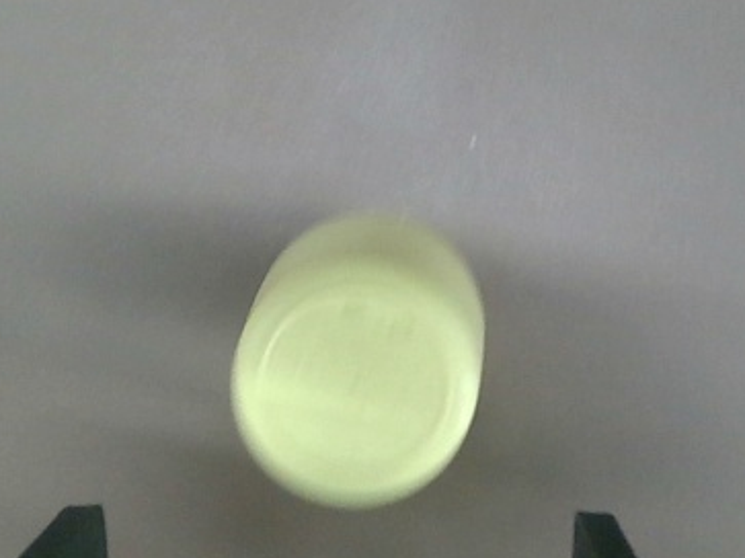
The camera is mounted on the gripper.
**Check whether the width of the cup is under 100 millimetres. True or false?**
True.

